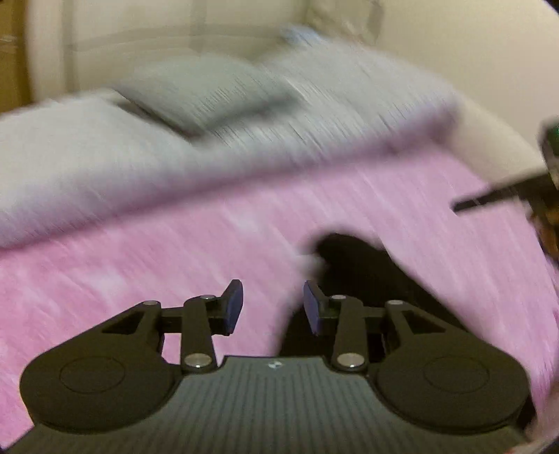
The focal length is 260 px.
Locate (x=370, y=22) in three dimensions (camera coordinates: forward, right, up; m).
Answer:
(1.243, 0.629, 1.298)

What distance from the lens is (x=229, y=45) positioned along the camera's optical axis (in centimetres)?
145.6

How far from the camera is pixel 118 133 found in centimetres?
41.1

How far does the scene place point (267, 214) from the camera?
476 mm

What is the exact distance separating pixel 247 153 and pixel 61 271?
1.274 feet

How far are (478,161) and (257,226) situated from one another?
1.041 metres

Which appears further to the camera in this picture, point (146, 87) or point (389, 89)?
point (389, 89)

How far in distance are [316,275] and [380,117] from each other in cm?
50.3

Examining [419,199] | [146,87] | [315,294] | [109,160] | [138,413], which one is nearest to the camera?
[138,413]

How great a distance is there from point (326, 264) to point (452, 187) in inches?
24.04

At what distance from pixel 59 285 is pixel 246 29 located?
181.8 centimetres

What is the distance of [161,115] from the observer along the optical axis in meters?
0.455

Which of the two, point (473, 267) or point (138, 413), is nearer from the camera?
point (138, 413)

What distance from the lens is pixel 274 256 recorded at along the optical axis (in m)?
0.413

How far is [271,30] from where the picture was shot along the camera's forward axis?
1519 millimetres

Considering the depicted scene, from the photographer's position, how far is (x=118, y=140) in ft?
1.296

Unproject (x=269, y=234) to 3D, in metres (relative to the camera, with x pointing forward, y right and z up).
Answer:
(0.445, -0.007, -0.020)

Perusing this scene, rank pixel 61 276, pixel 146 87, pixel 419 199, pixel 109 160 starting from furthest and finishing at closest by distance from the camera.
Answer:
pixel 419 199, pixel 146 87, pixel 109 160, pixel 61 276

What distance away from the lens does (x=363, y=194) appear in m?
0.575

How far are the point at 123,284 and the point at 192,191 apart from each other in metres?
0.206

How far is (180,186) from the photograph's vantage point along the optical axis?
1.416 ft

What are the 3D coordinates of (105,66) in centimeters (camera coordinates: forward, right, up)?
(109.7, -98.9, 91.2)

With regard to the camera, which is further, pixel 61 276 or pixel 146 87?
pixel 146 87
